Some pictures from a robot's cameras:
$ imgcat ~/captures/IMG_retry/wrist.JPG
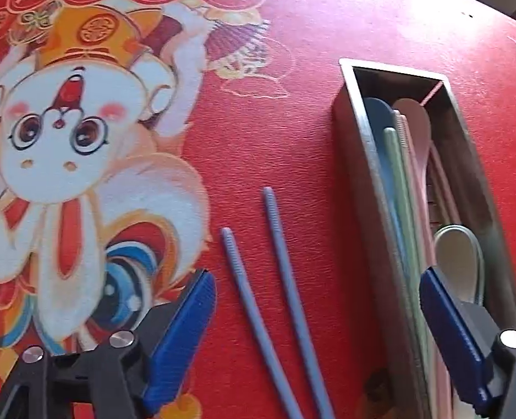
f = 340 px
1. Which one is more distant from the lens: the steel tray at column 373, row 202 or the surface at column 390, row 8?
the surface at column 390, row 8
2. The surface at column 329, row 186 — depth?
22 cm
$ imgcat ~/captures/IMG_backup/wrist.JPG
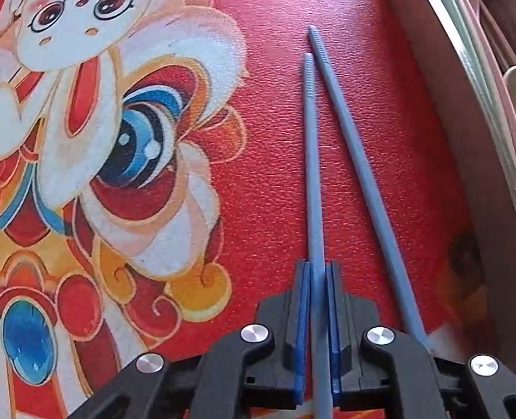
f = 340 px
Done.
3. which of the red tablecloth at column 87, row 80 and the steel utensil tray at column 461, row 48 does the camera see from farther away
the red tablecloth
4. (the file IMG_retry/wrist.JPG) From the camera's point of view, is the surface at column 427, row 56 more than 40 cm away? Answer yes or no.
no
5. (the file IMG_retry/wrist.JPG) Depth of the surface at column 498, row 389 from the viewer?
5 cm
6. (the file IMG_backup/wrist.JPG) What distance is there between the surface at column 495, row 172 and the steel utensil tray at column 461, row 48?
6 cm
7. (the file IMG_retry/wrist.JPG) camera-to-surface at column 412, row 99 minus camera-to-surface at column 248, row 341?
5 cm
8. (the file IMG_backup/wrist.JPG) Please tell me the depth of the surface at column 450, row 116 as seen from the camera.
14 cm
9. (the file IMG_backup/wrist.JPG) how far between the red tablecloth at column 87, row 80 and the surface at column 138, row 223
9 cm
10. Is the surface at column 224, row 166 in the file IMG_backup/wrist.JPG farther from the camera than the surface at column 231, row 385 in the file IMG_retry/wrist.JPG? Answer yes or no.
no
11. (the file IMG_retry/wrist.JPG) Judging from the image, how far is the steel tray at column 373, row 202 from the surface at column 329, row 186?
4 cm
